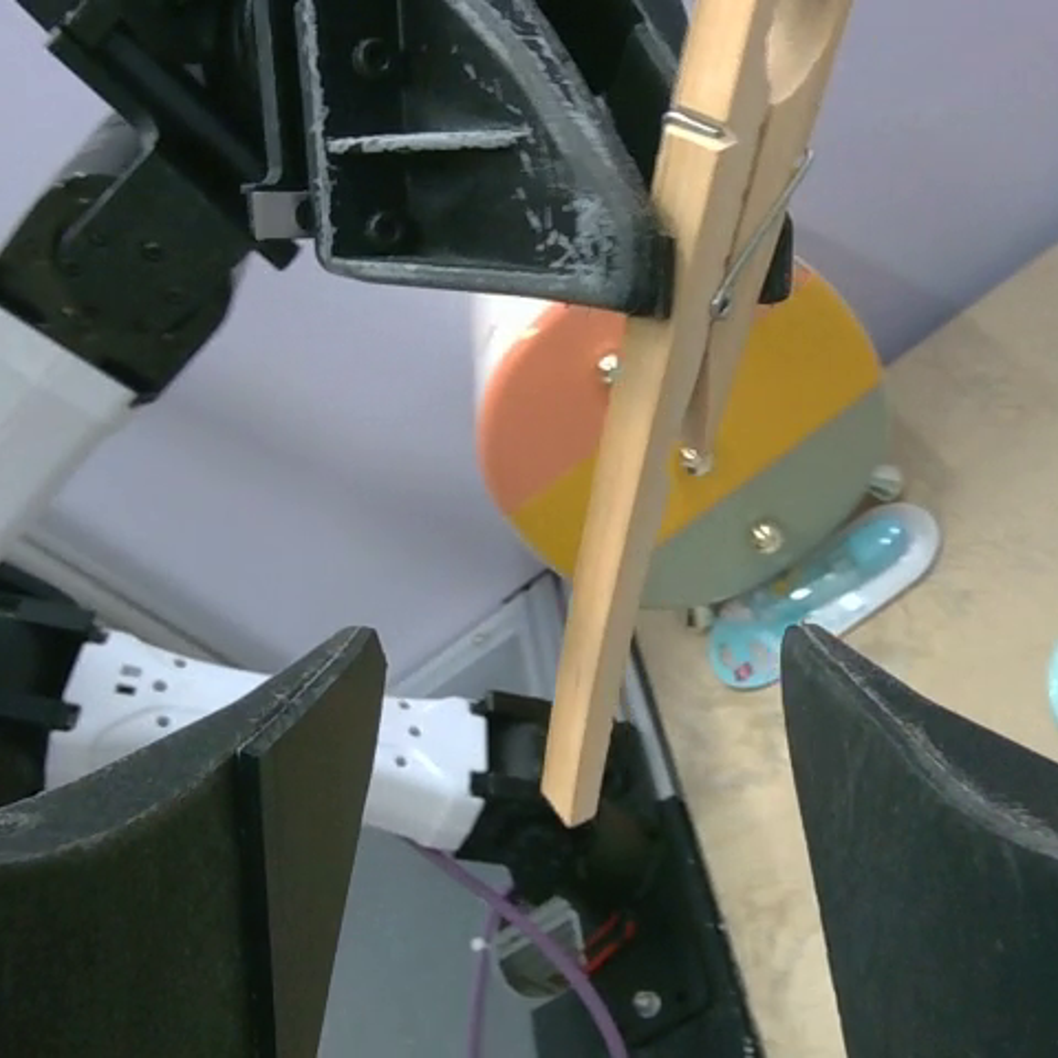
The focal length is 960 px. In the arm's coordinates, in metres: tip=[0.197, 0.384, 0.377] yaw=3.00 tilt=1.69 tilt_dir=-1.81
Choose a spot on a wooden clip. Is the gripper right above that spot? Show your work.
Wooden clip: at (757, 42)
Spot straight below the gripper: right of the image
Offset right in the image ≈ 0.066 m, ignoring height (the point only appears left of the landing spot because of the viewpoint)
Offset up in the image ≈ 0.029 m
Image right, in the arm's axes = (cos(yaw), sin(yaw)) = (cos(3.00), sin(3.00)) = (-0.990, 0.141)
Image up, in the arm's axes = (-sin(yaw), cos(yaw)) = (-0.141, -0.990)
Move = offset right × image right + offset up × image up = 0.066 × (-0.990, 0.141) + 0.029 × (-0.141, -0.990) = (-0.069, -0.019) m
Goal = tip + move = (0.197, 0.384) + (-0.069, -0.019) = (0.128, 0.365) m
Distance to move = √((-0.069)² + (-0.019)²) = 0.072 m
Lined up (within 0.02 m)? 0.072 ≥ 0.02, so no
